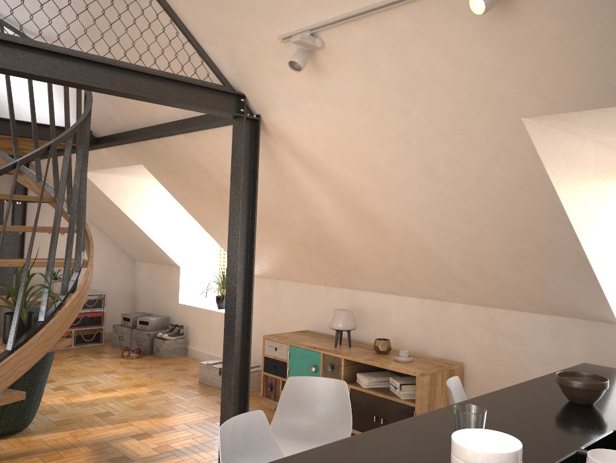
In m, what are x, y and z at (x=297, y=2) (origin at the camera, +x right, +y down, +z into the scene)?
(-0.05, -1.19, 3.00)

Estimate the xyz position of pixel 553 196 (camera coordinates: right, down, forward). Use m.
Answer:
(1.33, -0.19, 3.16)

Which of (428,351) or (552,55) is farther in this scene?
(428,351)

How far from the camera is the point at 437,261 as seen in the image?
169 inches

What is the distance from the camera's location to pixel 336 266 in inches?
207

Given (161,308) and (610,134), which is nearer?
(610,134)

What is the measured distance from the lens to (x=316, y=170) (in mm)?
4168

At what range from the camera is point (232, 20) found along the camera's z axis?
337cm

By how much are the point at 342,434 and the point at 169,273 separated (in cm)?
544

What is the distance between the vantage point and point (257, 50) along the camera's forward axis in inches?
136

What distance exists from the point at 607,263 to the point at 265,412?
122 inches

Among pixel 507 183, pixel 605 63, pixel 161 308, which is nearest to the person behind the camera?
pixel 605 63

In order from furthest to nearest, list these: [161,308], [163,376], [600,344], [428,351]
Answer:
[161,308] → [163,376] → [428,351] → [600,344]

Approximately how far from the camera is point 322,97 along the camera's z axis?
350cm

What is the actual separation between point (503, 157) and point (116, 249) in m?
6.52

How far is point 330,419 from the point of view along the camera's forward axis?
2.94 meters

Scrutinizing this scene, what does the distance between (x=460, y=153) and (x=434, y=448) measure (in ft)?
5.97

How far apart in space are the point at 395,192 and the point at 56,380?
422 cm

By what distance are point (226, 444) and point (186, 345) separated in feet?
17.8

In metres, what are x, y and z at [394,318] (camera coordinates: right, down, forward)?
(0.75, 0.75, 5.09)

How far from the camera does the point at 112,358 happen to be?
282 inches

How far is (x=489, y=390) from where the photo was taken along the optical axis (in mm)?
4421

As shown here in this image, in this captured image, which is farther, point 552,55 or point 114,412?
point 114,412
